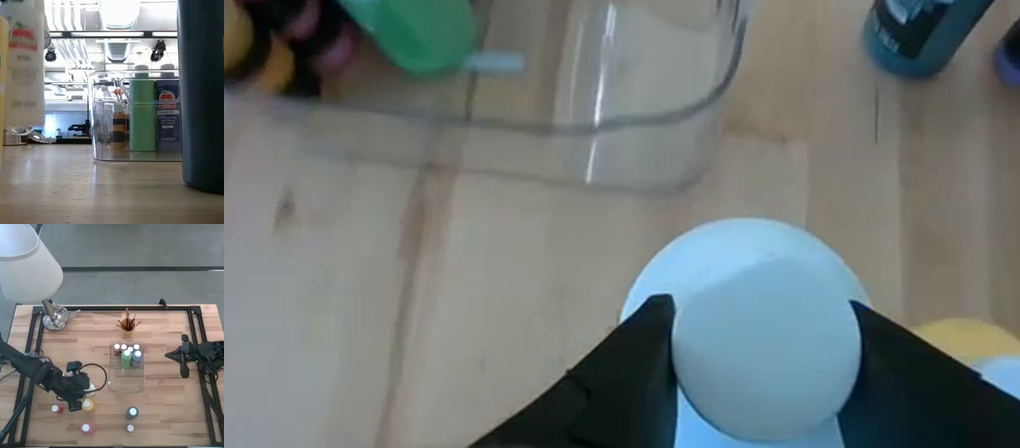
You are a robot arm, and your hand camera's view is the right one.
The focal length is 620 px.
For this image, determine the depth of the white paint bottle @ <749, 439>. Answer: 0.083 m
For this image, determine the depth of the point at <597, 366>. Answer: 0.079 m
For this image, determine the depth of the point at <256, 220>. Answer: 0.329 m
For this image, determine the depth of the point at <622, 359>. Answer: 0.081 m
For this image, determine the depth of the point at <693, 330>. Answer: 0.088 m
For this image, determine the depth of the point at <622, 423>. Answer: 0.065 m
